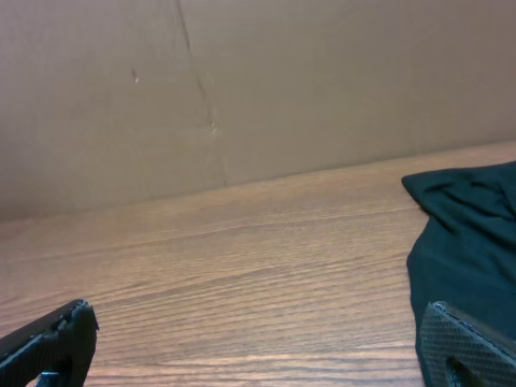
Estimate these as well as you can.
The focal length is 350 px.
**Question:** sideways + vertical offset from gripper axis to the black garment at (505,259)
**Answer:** 0.237 metres to the right and 0.126 metres down

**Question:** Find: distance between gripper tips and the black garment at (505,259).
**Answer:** 0.339 metres

